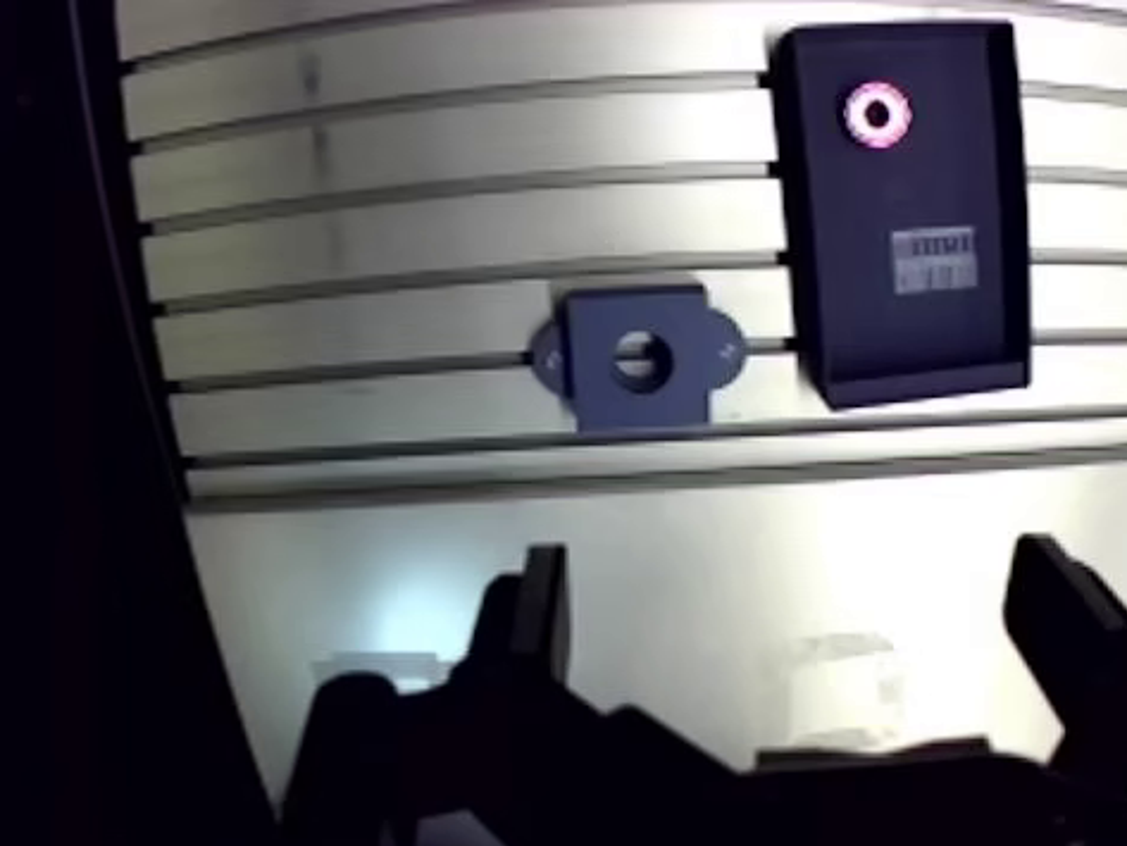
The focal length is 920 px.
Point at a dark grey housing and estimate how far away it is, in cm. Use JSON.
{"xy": [592, 382], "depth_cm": 49.5}
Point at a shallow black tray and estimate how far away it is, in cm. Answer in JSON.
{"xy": [916, 310], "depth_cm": 50.1}
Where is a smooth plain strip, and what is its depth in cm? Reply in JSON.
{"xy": [816, 513], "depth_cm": 54.2}
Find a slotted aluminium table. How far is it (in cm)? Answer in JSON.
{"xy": [341, 241], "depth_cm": 48.8}
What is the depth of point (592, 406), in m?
0.499
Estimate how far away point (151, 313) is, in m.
0.500
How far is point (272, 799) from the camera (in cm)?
61.1
